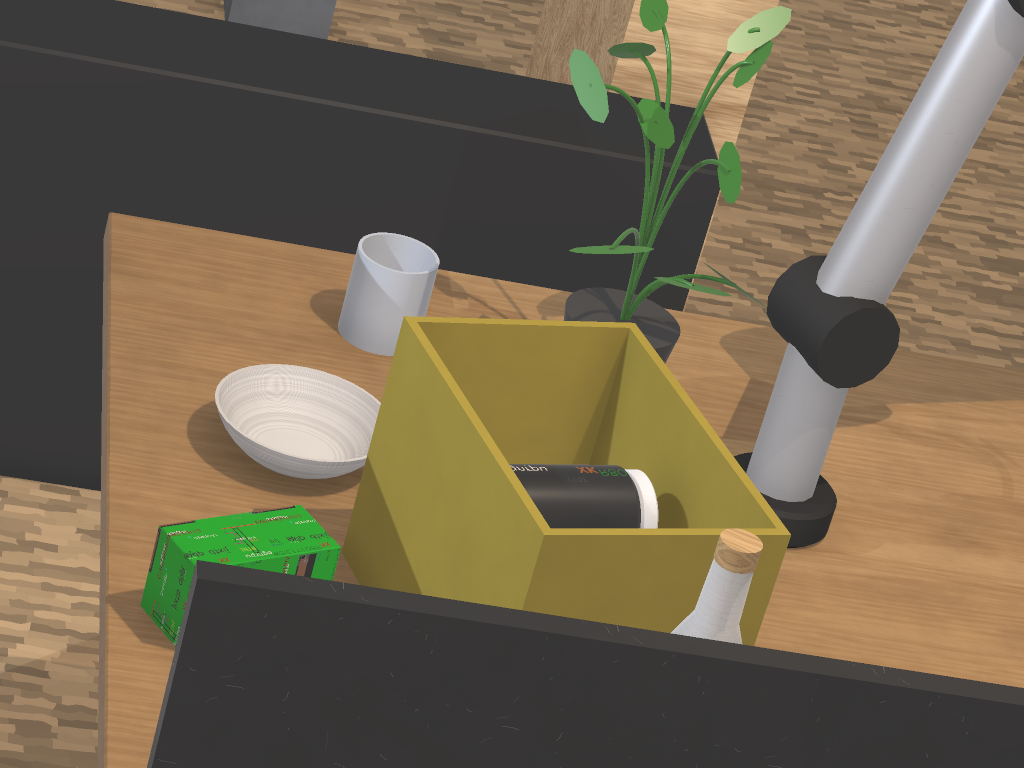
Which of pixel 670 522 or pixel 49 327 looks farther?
pixel 49 327

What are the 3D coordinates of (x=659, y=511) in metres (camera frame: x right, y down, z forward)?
(0.115, 0.099, 2.773)

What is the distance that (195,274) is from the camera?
3.20 meters

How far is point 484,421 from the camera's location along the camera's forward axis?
2823mm

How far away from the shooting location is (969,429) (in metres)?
3.30

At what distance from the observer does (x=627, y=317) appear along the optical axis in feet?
10.22

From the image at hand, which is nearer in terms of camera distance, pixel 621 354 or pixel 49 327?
pixel 621 354

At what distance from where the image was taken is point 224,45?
4112 millimetres

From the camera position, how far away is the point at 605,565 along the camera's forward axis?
2.55 meters

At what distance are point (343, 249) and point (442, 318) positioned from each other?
1.40 metres

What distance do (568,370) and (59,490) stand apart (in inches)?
61.39

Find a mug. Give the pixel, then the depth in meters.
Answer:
[386, 290], 3.121 meters

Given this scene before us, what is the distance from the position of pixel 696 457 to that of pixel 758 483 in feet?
1.05

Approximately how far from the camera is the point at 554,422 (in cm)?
285.0

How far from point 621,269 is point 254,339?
113.5cm

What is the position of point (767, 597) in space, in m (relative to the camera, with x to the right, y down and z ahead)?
(0.188, 0.157, 2.629)

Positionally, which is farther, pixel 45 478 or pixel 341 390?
pixel 45 478

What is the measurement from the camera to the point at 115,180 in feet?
13.37
